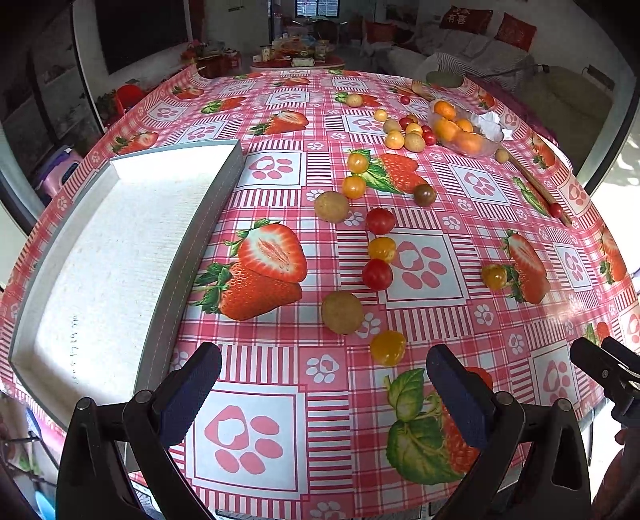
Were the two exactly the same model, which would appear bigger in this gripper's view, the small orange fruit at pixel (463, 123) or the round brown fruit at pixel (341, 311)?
The round brown fruit
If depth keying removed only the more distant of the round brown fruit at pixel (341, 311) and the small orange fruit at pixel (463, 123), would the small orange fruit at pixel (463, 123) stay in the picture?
No
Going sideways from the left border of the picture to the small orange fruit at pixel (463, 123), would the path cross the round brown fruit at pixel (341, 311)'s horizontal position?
Yes
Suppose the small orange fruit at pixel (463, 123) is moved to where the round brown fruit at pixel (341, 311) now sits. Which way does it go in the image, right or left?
Left
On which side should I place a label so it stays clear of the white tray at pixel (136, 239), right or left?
Right
